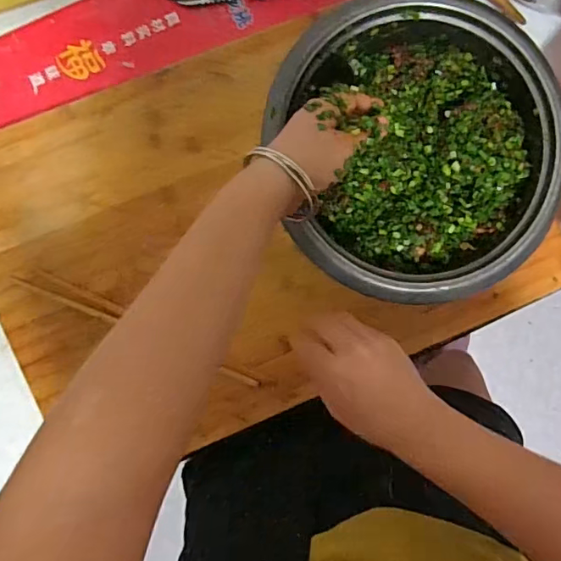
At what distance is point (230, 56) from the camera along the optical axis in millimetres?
525

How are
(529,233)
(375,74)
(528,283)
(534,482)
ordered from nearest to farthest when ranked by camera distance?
(534,482) < (529,233) < (375,74) < (528,283)

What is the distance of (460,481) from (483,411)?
0.345m

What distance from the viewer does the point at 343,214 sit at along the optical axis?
471 millimetres

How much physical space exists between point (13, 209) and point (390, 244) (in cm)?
37.2

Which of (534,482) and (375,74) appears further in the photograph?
(375,74)

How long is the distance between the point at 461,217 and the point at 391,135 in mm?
103

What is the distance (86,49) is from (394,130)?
0.334m

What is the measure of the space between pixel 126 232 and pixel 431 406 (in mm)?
352

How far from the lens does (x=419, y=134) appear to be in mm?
462

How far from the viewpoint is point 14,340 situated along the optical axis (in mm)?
567

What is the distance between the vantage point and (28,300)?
1.854ft

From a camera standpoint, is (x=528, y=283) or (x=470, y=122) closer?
(x=470, y=122)

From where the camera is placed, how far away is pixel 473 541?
15.24 inches

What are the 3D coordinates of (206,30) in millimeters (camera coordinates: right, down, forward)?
(-76, -267, 553)

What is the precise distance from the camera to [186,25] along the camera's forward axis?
554 mm

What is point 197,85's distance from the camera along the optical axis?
0.532 meters

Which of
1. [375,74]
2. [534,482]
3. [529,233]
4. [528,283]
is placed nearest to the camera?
[534,482]

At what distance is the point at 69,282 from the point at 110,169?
0.401ft

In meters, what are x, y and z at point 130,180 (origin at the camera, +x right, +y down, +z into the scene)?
(-0.145, -0.103, 0.543)

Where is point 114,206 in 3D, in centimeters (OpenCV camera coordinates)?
(-16.1, -7.6, 54.8)

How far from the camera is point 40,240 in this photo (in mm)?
556
